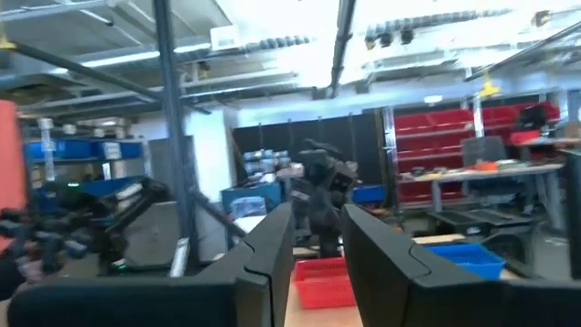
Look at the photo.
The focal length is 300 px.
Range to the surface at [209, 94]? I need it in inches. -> 185 in
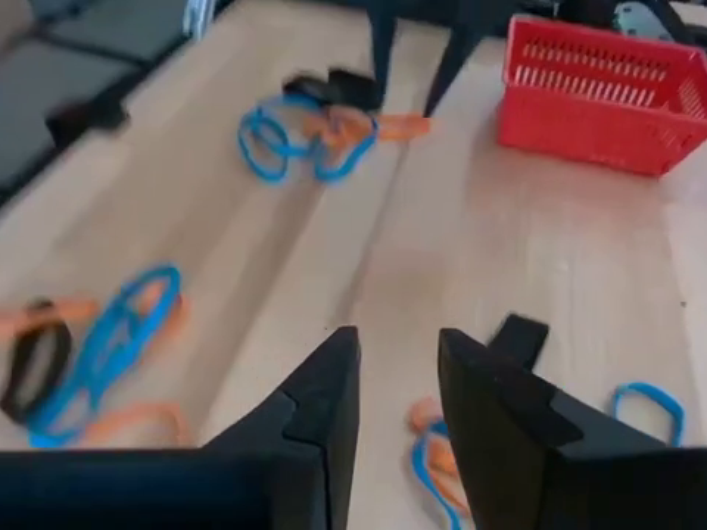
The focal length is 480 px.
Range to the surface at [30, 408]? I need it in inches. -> 8 in
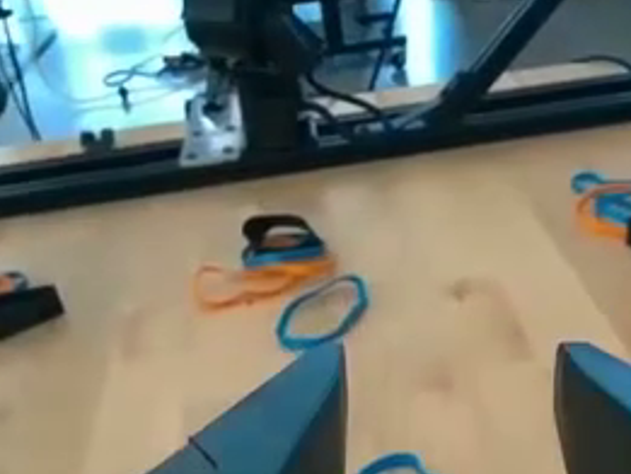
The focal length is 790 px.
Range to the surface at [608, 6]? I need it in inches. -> 138 in
